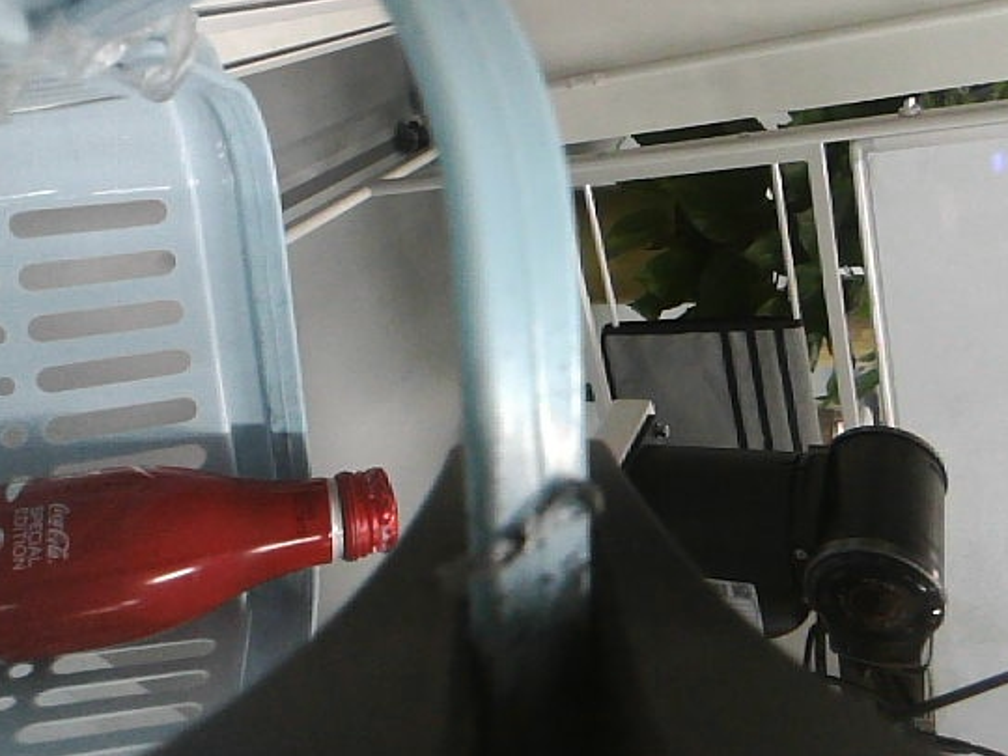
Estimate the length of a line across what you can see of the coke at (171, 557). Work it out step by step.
True span ≈ 4.6 cm
Edges: (160, 467), (180, 627)
Span in pixels = √((180 - 160)² + (627 - 467)²) = 161 px
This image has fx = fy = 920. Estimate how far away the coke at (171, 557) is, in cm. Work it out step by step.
Depth = focal length × true span / span in pixels = 920 × 4.6 / 161 = 26.3 cm
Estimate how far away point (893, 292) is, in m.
1.094
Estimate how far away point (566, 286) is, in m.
0.080
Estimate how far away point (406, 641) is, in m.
0.069
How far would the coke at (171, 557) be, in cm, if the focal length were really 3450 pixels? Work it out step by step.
Depth = focal length × true span / span in pixels = 3450 × 4.6 / 161 = 98.6 cm
